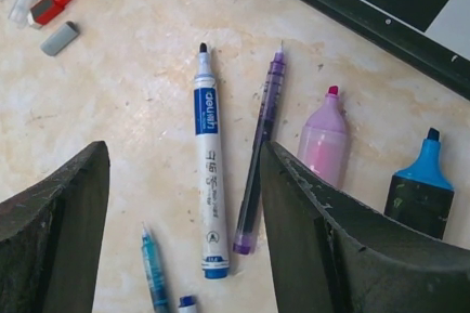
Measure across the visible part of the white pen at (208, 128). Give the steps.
True size ≈ 13.8 cm
Endpoints: (204, 43), (217, 278)
Size in the image = √((217 - 204)² + (278 - 43)²) = 235 px
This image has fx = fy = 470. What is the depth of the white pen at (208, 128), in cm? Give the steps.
Distance from the camera = focal length · true size / size in the image = 470 · 13.8 / 235 = 27.6 cm
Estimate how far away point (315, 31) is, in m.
0.273
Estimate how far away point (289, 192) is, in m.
0.106
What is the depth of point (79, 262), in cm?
10.8
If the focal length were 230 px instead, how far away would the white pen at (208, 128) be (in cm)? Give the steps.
Distance from the camera = focal length · true size / size in the image = 230 · 13.8 / 235 = 13.5 cm
